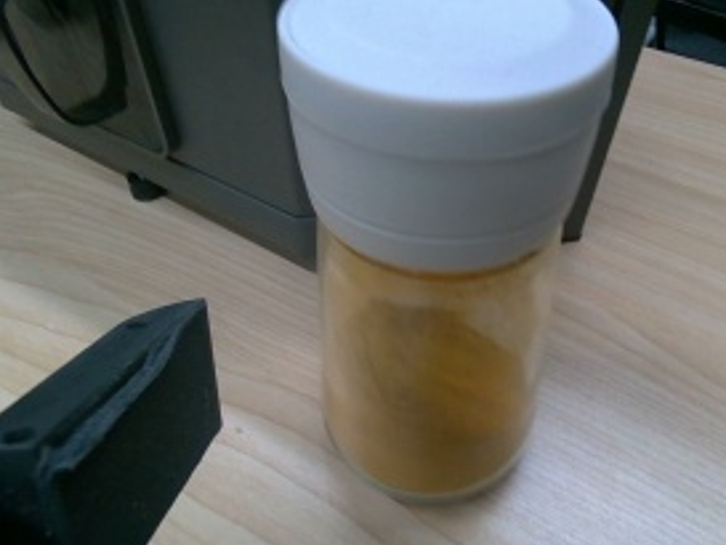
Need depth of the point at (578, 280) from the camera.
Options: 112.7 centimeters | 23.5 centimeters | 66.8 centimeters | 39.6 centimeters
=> 23.5 centimeters
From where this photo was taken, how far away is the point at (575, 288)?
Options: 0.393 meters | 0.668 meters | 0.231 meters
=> 0.231 meters
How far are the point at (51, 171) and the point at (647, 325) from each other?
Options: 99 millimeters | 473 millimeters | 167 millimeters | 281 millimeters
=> 281 millimeters
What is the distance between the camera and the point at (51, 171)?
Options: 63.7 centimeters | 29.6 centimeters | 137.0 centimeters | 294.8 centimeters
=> 29.6 centimeters
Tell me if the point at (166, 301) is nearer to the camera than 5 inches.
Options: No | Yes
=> No
